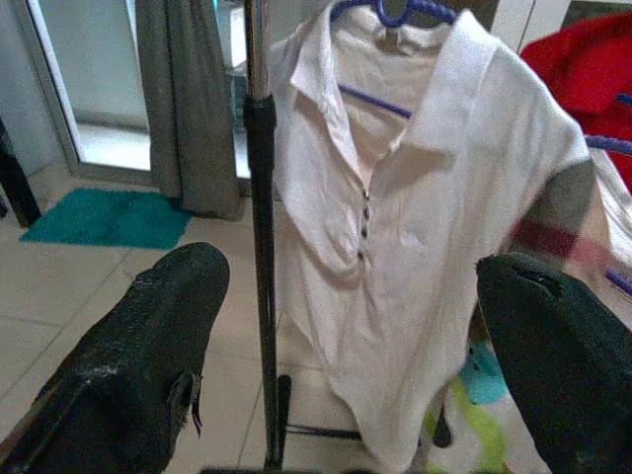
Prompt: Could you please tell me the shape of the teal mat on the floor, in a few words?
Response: Roughly rectangular

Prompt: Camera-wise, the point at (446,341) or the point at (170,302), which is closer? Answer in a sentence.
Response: Between the point at (446,341) and the point at (170,302), the one that comes first in depth is the point at (170,302).

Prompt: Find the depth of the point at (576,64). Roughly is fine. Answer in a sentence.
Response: The depth of the point at (576,64) is 37cm.

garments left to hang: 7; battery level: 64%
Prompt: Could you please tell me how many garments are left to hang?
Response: There are 7 garments left to hang.

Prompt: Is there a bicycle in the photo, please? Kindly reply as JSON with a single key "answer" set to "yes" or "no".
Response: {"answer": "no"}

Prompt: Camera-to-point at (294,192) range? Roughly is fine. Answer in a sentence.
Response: The range from the camera to the point at (294,192) is 47cm.

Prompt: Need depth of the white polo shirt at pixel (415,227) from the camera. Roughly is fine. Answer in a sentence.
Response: Measured from the camera, the white polo shirt at pixel (415,227) is 37cm away.

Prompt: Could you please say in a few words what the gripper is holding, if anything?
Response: Nothing; it appears empty

